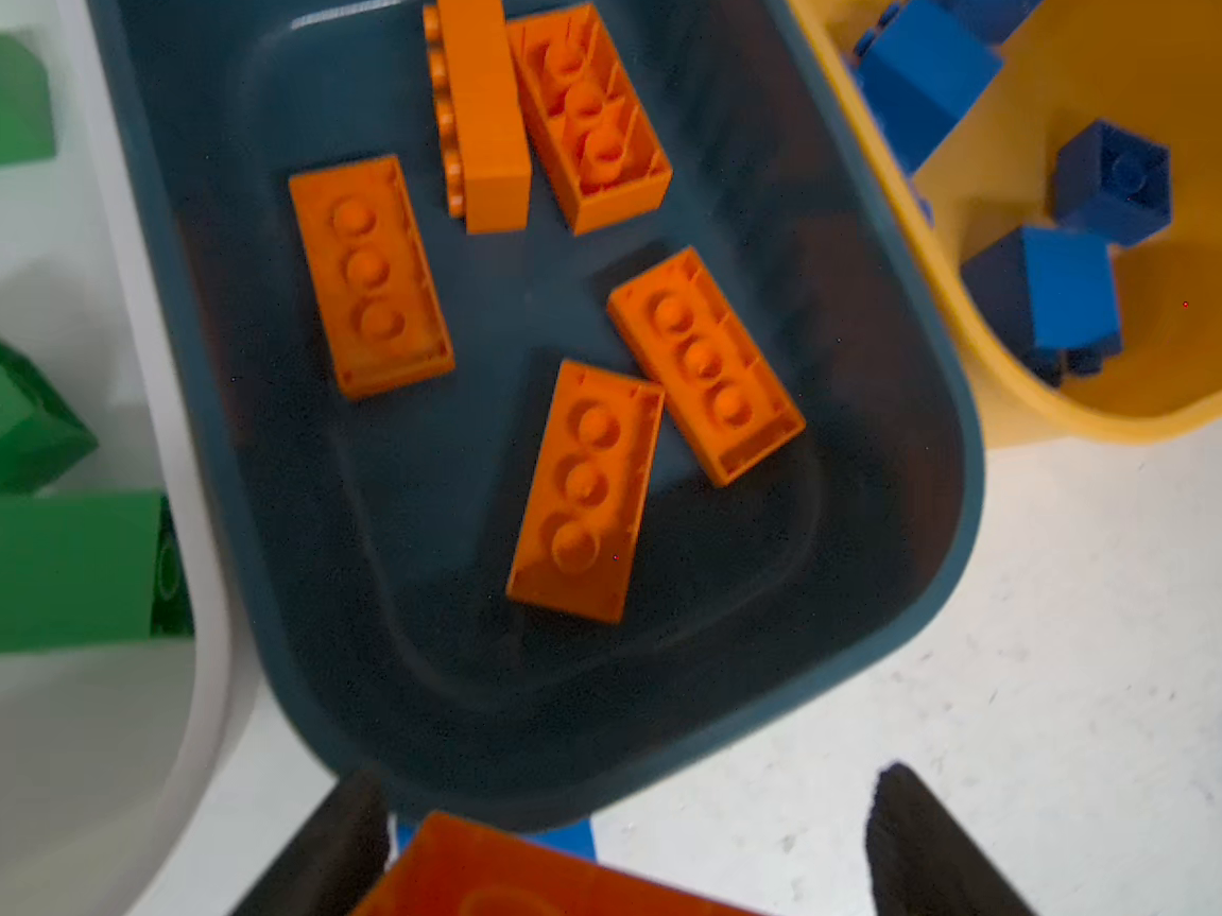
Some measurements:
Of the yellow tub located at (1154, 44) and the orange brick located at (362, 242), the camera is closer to the orange brick.
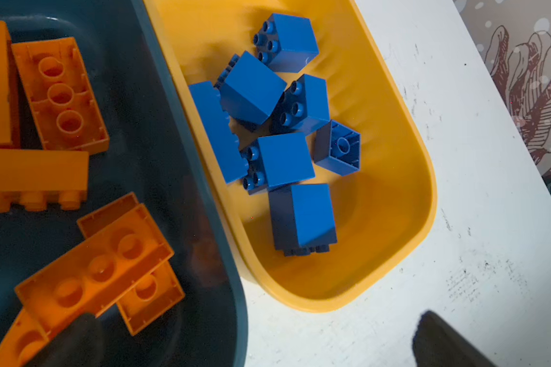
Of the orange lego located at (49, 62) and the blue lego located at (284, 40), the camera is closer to the orange lego.
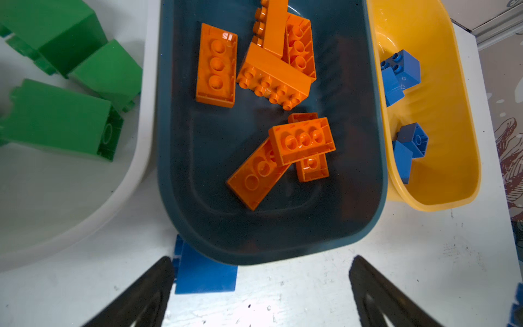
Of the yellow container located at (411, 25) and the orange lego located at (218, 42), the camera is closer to the orange lego.
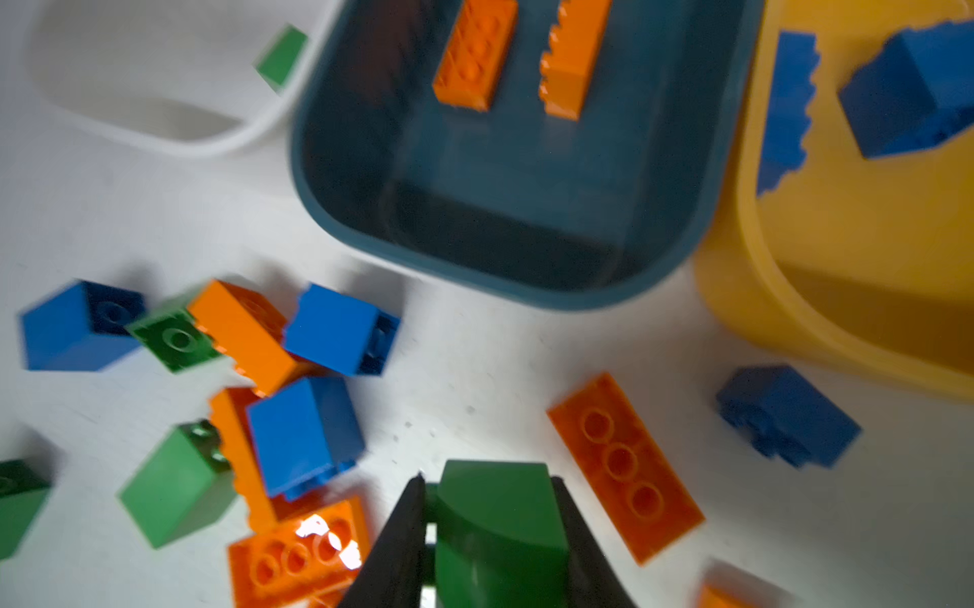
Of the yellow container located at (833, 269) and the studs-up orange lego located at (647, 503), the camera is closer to the studs-up orange lego.
